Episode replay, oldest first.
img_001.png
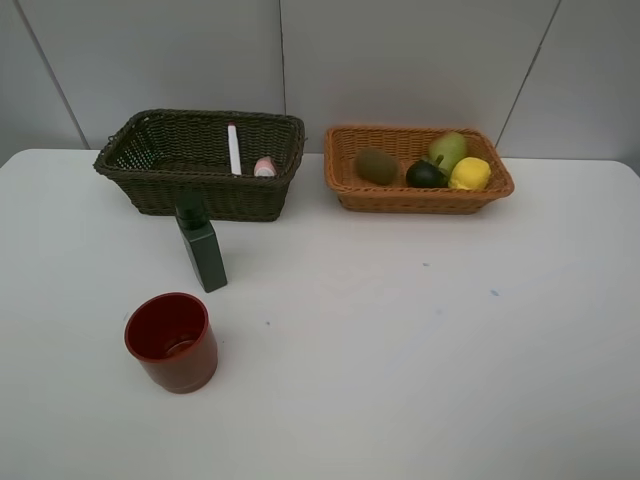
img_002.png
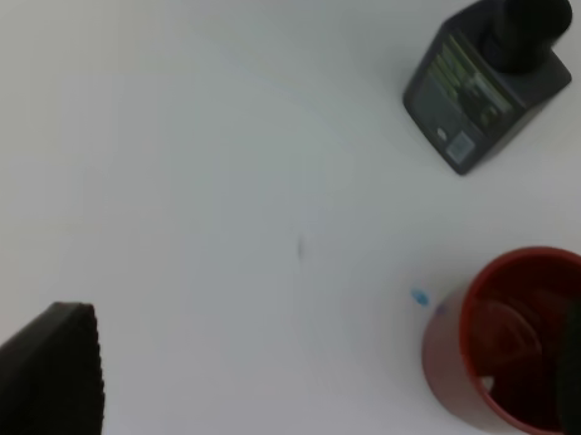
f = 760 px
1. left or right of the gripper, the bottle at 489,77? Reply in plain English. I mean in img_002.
Right, I think.
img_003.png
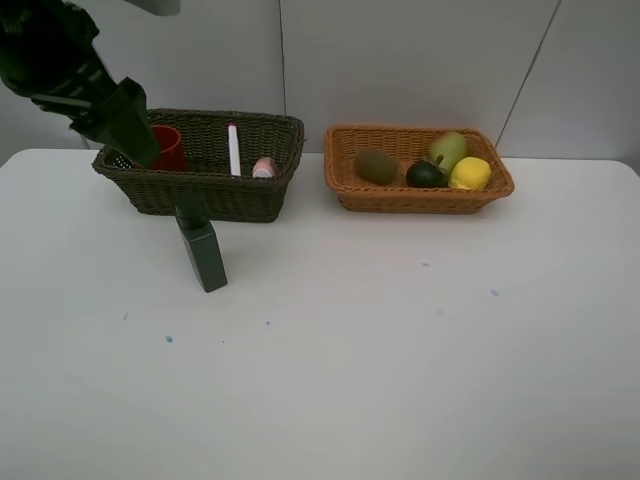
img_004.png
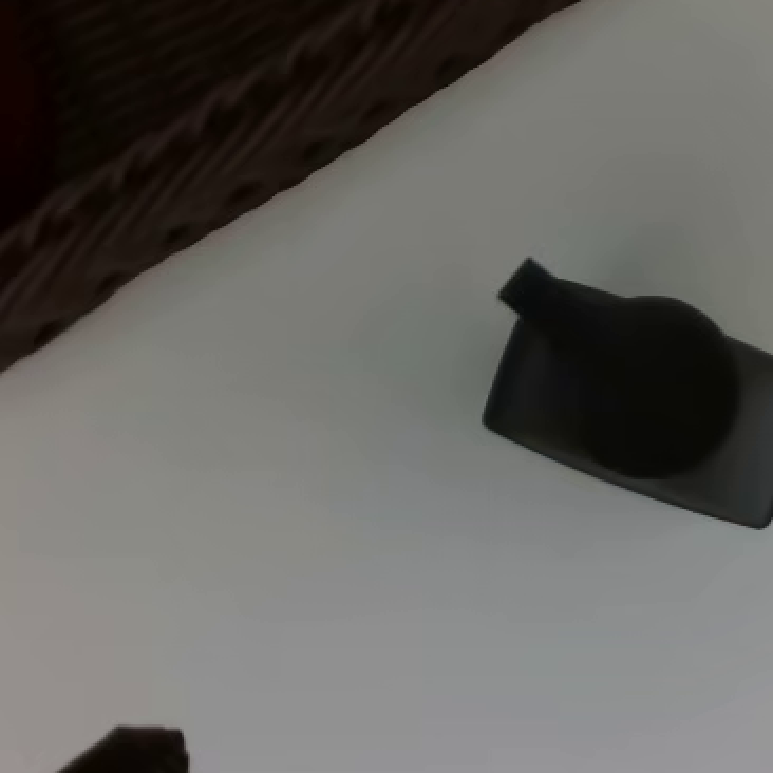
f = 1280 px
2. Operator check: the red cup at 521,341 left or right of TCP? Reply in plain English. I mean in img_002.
That's right.
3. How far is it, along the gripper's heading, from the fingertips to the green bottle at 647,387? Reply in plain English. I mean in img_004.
Looks like 90 mm.
